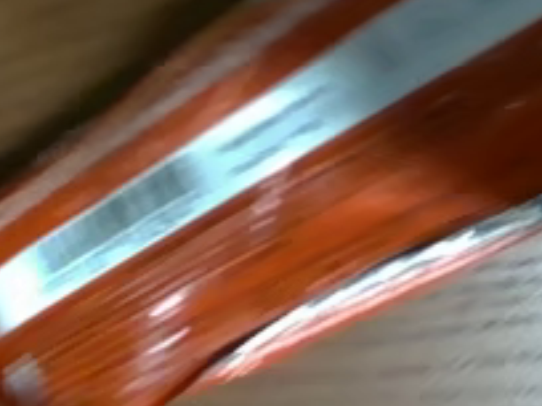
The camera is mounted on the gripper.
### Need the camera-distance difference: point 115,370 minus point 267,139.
Around 2.5 centimetres deeper.

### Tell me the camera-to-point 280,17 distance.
10.7 centimetres from the camera.

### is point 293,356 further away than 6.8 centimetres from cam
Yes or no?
Yes

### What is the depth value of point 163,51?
It's roughly 12.9 centimetres from the lens.

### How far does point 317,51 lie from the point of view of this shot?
10.4 centimetres or so.

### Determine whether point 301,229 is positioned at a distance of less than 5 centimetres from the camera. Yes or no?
No

